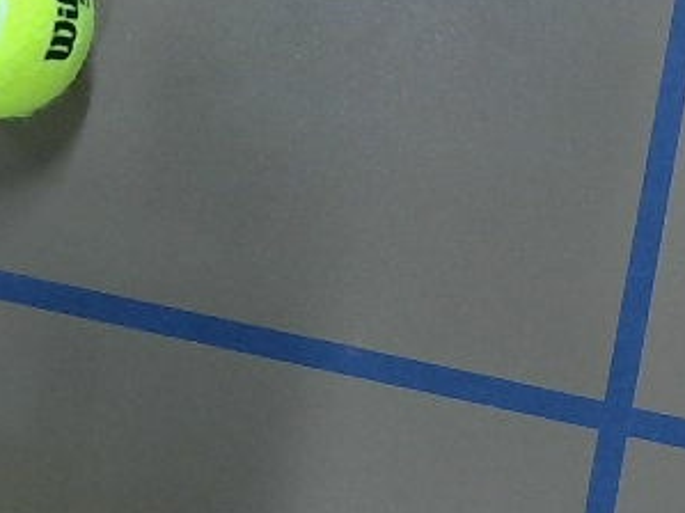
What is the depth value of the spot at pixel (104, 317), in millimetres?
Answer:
371 mm
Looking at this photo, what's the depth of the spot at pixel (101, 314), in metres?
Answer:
0.371 m
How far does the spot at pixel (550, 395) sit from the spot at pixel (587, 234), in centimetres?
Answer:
5.8 cm
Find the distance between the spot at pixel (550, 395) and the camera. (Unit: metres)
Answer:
0.375 m
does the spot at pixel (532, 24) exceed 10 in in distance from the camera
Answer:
Yes
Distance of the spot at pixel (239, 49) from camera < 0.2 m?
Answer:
No
